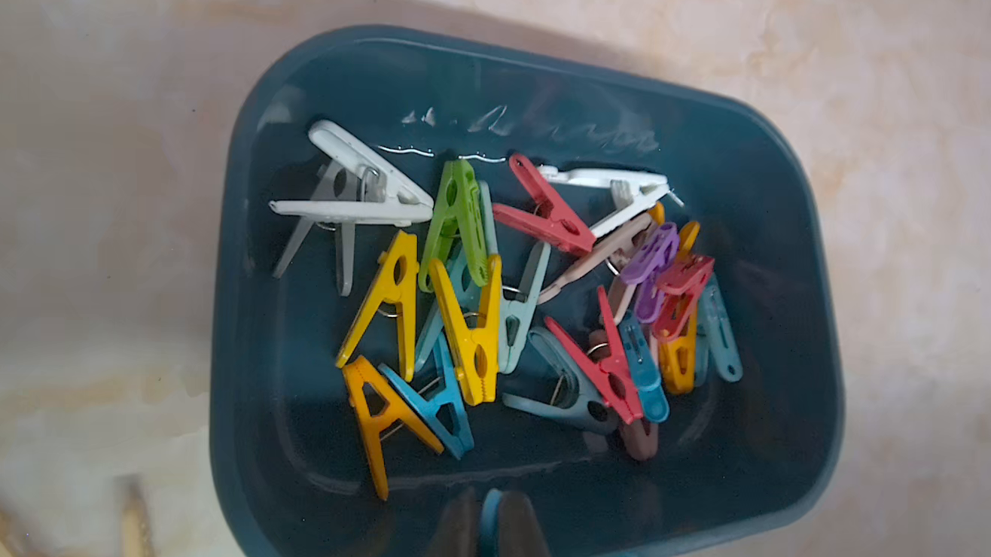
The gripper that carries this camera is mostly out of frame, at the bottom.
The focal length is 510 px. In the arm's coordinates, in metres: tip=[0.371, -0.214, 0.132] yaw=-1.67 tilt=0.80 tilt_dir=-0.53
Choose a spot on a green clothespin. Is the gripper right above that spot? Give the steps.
Green clothespin: pixel (456, 220)
Where the gripper would land: (367, 459)
Error right in the image ≈ 0.032 m
Error up in the image ≈ 0.089 m
Image right, in the arm's axes = (cos(yaw), sin(yaw)) = (cos(-1.67), sin(-1.67)) = (-0.099, -0.995)
Image up, in the arm's axes = (-sin(yaw), cos(yaw)) = (0.995, -0.099)
Move = error right × image right + error up × image up = 0.032 × (-0.099, -0.995) + 0.089 × (0.995, -0.099) = (0.085, -0.041) m
New position = tip + move = (0.371, -0.214) + (0.085, -0.041) = (0.456, -0.255) m
Length of the move = √(0.085² + (-0.041)²) = 0.094 m
Lined up (within 0.02 m)? 0.094 ≥ 0.02, so no
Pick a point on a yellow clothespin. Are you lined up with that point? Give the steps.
Yellow clothespin: pixel (391, 289)
Where the gripper would land: (367, 459)
Error right in the image ≈ 0.006 m
Error up in the image ≈ 0.059 m
Image right, in the arm's axes = (cos(yaw), sin(yaw)) = (cos(-1.67), sin(-1.67)) = (-0.099, -0.995)
Image up, in the arm's axes = (-sin(yaw), cos(yaw)) = (0.995, -0.099)
Move = error right × image right + error up × image up = 0.006 × (-0.099, -0.995) + 0.059 × (0.995, -0.099) = (0.058, -0.012) m
New position = tip + move = (0.371, -0.214) + (0.058, -0.012) = (0.429, -0.226) m
Length of the move = √(0.058² + (-0.012)²) = 0.059 m
Lined up (within 0.02 m)? 0.059 ≥ 0.02, so no
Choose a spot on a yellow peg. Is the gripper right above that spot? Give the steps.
Yellow peg: pixel (471, 342)
Where the gripper would land: (367, 459)
Error right in the image ≈ 0.035 m
Error up in the image ≈ 0.040 m
Image right, in the arm's axes = (cos(yaw), sin(yaw)) = (cos(-1.67), sin(-1.67)) = (-0.099, -0.995)
Image up, in the arm's axes = (-sin(yaw), cos(yaw)) = (0.995, -0.099)
Move = error right × image right + error up × image up = 0.035 × (-0.099, -0.995) + 0.040 × (0.995, -0.099) = (0.036, -0.039) m
New position = tip + move = (0.371, -0.214) + (0.036, -0.039) = (0.407, -0.253) m
Length of the move = √(0.036² + (-0.039)²) = 0.053 m
Lined up (within 0.02 m)? 0.053 ≥ 0.02, so no
